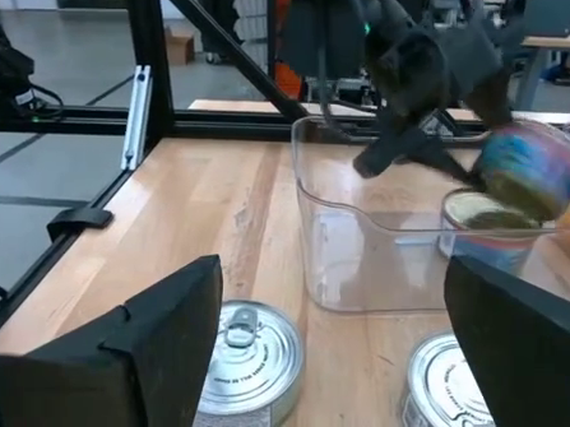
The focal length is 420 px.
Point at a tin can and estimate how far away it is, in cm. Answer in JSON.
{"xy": [534, 171], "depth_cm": 32.1}
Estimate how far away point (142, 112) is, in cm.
56.0
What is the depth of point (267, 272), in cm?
37.2
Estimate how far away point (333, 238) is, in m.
0.305
